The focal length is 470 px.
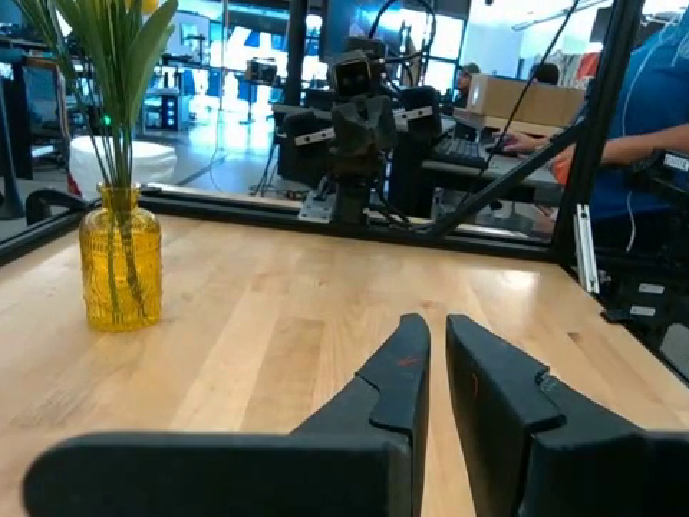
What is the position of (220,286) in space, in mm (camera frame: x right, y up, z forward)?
(-139, -32, 546)

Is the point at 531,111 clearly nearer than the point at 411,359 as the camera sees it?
No

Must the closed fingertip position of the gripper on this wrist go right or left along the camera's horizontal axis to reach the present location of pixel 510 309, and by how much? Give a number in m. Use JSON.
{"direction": "right", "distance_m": 0.189}

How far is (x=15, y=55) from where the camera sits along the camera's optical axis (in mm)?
3815

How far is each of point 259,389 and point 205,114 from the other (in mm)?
4830

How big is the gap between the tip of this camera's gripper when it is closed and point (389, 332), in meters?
0.384

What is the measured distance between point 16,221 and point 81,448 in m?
3.897

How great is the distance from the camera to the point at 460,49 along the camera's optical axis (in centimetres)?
419.6

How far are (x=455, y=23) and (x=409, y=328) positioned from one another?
468.8 centimetres

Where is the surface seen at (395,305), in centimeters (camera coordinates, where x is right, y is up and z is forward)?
(6.2, -5.5, 54.8)

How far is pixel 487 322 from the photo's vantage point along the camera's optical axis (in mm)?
532

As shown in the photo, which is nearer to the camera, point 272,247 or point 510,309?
point 510,309

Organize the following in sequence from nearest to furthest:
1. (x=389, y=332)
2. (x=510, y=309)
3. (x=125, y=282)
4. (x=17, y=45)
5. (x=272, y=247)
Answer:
(x=125, y=282) → (x=389, y=332) → (x=510, y=309) → (x=272, y=247) → (x=17, y=45)

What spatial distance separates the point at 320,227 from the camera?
2.520 ft

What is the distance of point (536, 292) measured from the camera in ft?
2.092

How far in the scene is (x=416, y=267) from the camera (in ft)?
2.203

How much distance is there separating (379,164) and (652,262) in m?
0.534

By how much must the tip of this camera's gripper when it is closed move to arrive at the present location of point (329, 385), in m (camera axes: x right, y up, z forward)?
(-0.033, -0.086, 0.283)

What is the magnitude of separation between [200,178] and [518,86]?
8.893 ft

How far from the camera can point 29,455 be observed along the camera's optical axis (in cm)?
29.9

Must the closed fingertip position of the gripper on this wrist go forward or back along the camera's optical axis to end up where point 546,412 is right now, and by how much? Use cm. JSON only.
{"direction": "back", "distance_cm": 4.8}

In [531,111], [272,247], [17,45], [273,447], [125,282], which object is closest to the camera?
[273,447]

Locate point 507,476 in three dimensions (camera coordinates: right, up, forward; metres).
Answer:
(0.024, -0.032, 0.065)

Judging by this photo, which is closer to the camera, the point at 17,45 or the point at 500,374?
the point at 500,374

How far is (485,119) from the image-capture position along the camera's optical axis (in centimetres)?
241.0

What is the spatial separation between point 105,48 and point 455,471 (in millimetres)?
390

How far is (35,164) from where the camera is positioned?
4.096 meters
